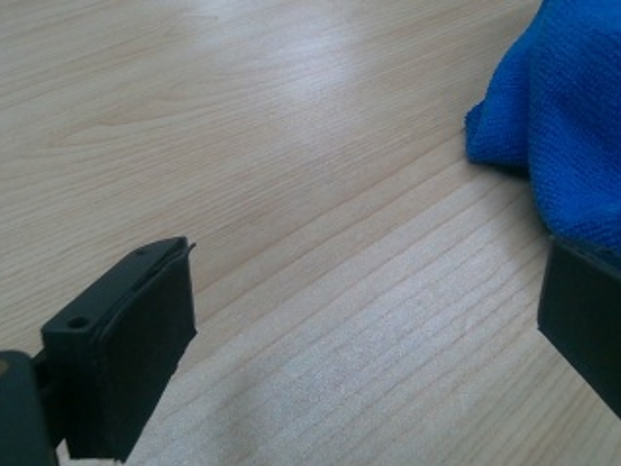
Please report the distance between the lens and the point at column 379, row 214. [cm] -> Approximately 16.2 cm.
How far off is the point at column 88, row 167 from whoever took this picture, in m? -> Approximately 0.180 m.
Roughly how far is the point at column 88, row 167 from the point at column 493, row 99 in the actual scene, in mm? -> Approximately 170 mm.
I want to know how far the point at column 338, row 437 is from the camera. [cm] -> Approximately 11.8 cm.
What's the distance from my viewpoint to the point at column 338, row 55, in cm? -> Approximately 22.1 cm.
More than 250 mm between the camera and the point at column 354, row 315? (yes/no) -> No.
